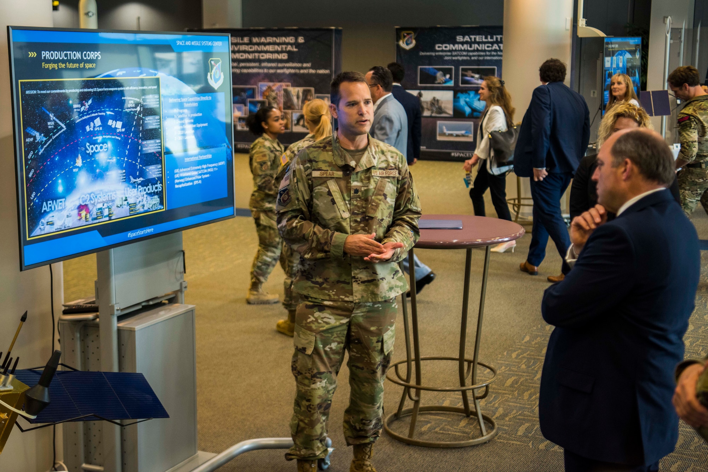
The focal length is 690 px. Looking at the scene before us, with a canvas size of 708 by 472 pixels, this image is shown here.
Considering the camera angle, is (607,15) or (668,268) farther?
(607,15)

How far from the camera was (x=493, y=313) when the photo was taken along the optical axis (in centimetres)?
491

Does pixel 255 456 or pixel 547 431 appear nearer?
pixel 547 431

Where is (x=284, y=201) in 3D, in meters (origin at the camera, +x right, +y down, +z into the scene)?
(-0.26, -0.13, 2.56)

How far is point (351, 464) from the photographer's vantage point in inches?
108

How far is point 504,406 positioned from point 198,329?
2.24 m

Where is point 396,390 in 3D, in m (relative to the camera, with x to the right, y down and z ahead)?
(0.23, 0.83, 3.70)

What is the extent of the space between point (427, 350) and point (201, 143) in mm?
2161

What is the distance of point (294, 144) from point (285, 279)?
1146mm

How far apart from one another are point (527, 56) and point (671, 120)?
13.5 ft

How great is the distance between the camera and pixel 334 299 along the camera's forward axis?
2.49m

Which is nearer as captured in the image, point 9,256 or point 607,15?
point 9,256

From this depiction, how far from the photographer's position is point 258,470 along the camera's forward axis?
2891 millimetres

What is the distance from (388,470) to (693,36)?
990 centimetres

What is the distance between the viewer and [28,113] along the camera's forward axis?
201 cm

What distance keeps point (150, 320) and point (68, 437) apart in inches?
23.5

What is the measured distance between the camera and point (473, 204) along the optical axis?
263 inches

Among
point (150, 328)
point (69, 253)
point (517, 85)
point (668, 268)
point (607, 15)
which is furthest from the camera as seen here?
point (607, 15)

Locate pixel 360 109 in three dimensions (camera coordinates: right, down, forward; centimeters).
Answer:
(3, -46, 249)

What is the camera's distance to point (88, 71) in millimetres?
2172

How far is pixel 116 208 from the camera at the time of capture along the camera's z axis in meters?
2.33

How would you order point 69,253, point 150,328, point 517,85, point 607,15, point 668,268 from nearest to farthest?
1. point 668,268
2. point 69,253
3. point 150,328
4. point 517,85
5. point 607,15

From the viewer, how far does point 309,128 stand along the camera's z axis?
13.3 feet
